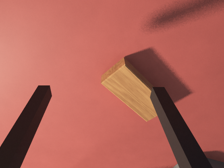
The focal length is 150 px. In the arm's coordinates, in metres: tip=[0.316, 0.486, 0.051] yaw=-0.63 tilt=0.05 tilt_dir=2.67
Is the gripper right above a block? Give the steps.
Block: at (130, 88)
Where the gripper would land: (103, 60)
Error right in the image ≈ 0.032 m
Error up in the image ≈ -0.026 m
Image right, in the arm's axes = (cos(yaw), sin(yaw)) = (cos(-0.63), sin(-0.63)) = (0.808, -0.589)
Image up, in the arm's axes = (-sin(yaw), cos(yaw)) = (0.589, 0.808)
Move = error right * image right + error up * image up = 0.032 * (0.808, -0.589) + (-0.026) * (0.589, 0.808) = (0.011, -0.040) m
Target = tip + move = (0.316, 0.486) + (0.011, -0.040) = (0.327, 0.446) m
Distance to move = sqrt(0.011^2 + (-0.040)^2) = 0.041 m
Lined up (within 0.02 m)? 0.041 >= 0.02, so no
